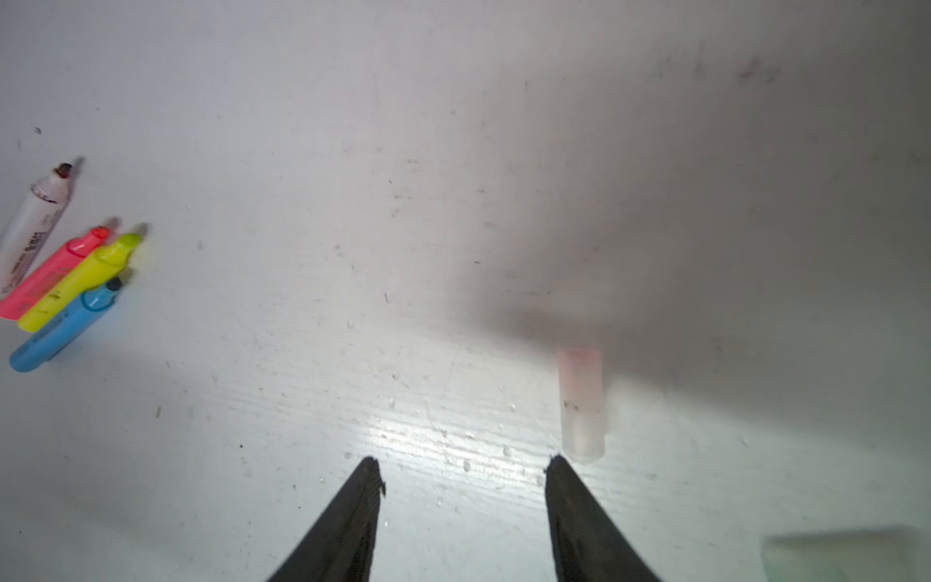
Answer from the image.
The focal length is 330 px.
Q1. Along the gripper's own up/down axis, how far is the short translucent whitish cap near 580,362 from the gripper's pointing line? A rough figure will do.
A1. Up by 5 mm

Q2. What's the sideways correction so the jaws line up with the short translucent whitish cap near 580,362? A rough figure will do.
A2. Right by 47 mm

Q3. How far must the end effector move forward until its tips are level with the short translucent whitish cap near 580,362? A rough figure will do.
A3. Around 40 mm

